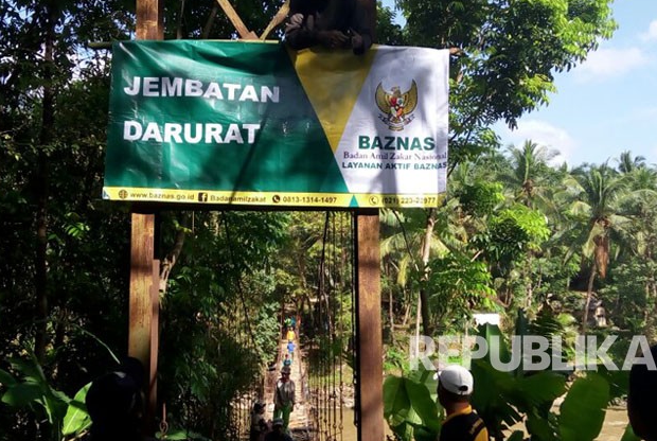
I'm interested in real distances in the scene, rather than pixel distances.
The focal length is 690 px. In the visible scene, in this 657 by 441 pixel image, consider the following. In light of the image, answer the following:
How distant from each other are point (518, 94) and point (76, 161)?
12.2 metres

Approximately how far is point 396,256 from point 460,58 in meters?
11.0

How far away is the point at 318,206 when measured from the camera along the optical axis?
4.21m

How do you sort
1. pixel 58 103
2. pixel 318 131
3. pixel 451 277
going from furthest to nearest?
1. pixel 451 277
2. pixel 58 103
3. pixel 318 131

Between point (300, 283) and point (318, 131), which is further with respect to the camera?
point (300, 283)

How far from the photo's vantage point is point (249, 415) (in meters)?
12.6

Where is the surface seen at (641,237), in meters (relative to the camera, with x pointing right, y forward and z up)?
(14.19, 31.22, -0.79)

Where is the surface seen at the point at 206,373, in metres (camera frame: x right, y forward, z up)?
(-1.22, 6.89, -1.53)

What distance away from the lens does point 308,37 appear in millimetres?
4167

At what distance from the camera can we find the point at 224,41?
4.33 meters

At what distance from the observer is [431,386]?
5.27m

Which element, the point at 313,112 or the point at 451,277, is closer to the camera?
the point at 313,112

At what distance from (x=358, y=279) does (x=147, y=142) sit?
1537mm

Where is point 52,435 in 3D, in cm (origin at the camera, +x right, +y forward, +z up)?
(-166, 417, -129)

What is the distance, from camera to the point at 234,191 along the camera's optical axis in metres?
4.19

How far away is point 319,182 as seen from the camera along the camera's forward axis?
4.22m

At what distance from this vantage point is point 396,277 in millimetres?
26121

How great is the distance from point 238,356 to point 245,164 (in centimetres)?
528

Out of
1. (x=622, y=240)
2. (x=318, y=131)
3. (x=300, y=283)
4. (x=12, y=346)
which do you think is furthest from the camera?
(x=622, y=240)

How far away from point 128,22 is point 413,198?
4.55 m

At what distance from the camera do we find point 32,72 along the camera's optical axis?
5.98m

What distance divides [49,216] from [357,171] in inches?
146
